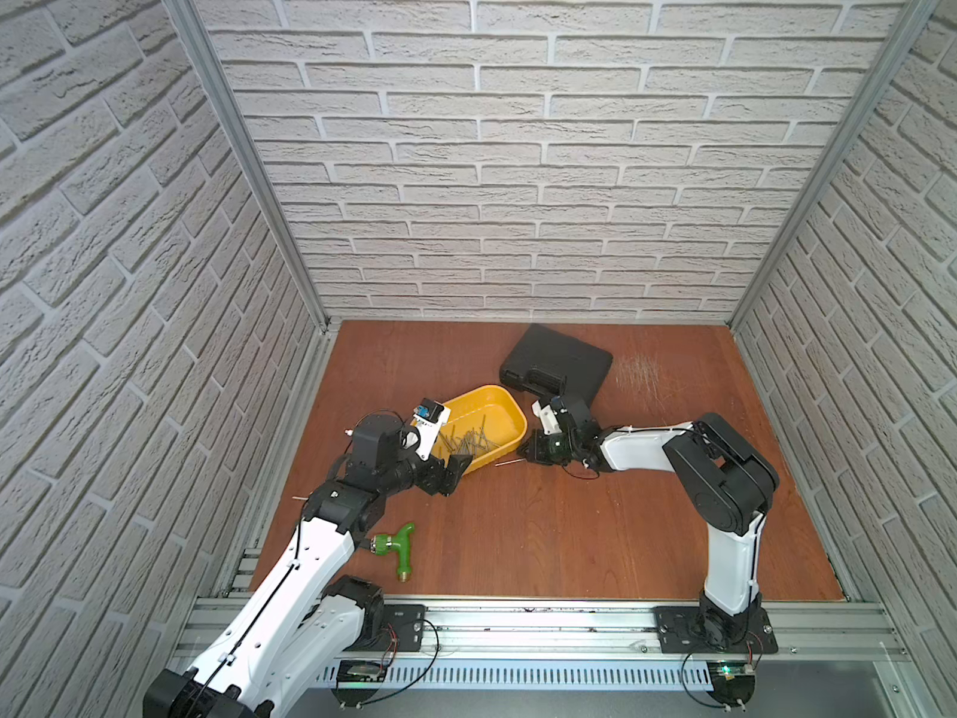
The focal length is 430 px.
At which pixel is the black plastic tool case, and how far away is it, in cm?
(546, 362), 108.6 cm
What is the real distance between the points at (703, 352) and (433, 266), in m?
0.759
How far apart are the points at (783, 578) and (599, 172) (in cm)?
88.5
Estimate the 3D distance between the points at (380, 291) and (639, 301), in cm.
72.3
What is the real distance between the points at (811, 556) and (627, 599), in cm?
38.2
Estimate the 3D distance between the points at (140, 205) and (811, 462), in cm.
133.7
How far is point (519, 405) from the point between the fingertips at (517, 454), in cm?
10.8
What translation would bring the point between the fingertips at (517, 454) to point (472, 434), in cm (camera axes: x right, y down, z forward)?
-10.4, -4.1, 2.5
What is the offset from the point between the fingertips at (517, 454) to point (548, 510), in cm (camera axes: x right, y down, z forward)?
6.3, 10.3, -6.9
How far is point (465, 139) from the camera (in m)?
0.880
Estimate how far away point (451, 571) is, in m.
0.821
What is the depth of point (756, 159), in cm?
91.4
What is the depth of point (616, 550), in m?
0.849
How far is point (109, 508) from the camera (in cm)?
59.8
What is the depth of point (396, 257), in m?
1.103
